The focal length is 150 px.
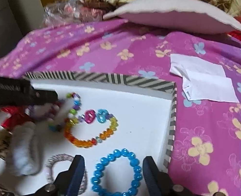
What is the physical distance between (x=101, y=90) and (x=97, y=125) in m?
0.075

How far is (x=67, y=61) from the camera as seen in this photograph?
0.384 metres

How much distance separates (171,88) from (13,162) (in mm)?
246

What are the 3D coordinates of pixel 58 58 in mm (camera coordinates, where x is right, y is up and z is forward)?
(-182, 125, 410)

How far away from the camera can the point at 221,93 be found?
0.227m

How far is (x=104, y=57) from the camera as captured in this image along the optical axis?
1.190ft

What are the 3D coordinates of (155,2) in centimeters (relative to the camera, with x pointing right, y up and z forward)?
(10.6, 29.1, 37.0)

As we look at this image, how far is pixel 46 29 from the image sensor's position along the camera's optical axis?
72.0 cm

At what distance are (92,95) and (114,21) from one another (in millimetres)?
425

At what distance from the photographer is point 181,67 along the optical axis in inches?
10.80

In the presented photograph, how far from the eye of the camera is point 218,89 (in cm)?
23.3

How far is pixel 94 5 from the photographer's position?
0.727 metres

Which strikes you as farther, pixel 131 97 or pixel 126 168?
pixel 131 97

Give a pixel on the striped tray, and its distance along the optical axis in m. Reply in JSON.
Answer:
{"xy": [171, 130], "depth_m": 0.163}

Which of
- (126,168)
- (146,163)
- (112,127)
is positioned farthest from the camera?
(112,127)

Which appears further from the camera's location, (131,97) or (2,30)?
(2,30)

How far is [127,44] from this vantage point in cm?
39.5

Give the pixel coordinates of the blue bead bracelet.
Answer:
(116, 174)

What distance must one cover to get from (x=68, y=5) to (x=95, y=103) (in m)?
0.896
